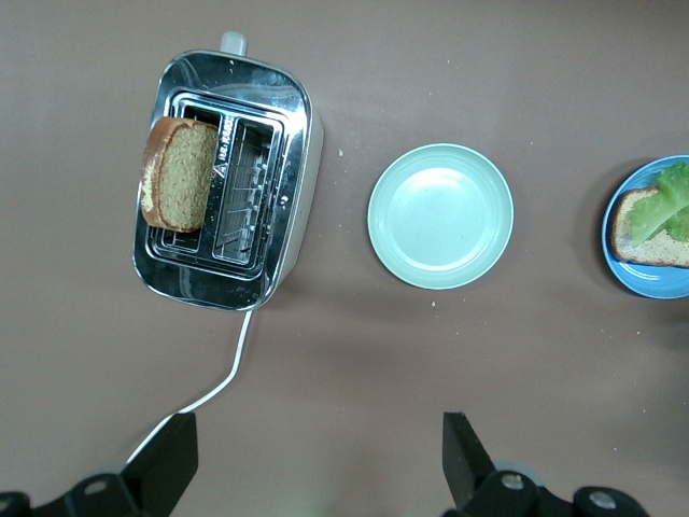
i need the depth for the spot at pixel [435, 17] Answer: about 548 millimetres
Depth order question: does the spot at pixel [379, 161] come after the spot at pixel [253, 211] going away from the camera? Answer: yes
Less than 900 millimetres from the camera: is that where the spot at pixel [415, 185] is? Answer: yes
